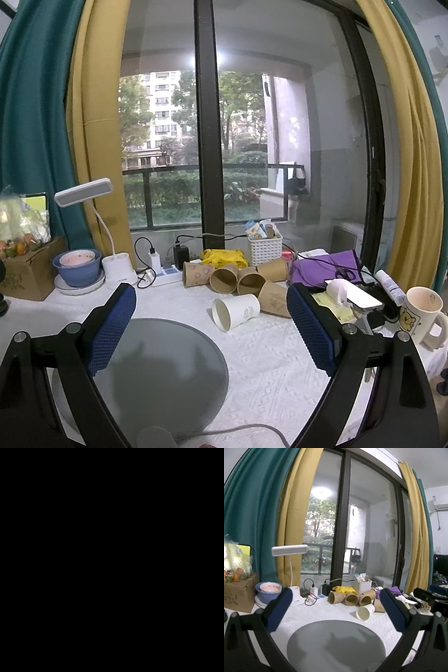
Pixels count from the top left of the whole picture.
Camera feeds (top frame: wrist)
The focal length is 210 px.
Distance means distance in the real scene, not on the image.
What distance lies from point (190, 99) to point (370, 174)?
90.1cm

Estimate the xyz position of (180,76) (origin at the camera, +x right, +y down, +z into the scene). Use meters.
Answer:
(-0.149, -0.544, 0.632)

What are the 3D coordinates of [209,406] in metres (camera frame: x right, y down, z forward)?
(-0.016, 0.259, 0.217)

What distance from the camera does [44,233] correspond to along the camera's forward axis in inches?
19.48

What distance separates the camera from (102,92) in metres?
0.439

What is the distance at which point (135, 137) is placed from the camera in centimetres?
64.8

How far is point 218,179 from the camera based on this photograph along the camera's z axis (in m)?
0.695

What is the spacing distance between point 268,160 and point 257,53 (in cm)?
45.9

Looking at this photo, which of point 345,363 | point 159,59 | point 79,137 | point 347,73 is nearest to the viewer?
point 345,363

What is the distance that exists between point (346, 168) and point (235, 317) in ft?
2.866

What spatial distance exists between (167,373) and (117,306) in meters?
0.286

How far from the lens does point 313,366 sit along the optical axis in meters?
0.274

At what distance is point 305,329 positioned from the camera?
8.5cm

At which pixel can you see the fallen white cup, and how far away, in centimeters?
(237, 312), 37.8 centimeters

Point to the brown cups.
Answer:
(235, 278)

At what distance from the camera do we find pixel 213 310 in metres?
0.425

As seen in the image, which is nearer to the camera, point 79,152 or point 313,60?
point 79,152

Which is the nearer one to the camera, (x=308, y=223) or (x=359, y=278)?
(x=359, y=278)

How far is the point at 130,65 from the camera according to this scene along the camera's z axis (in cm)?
56.8
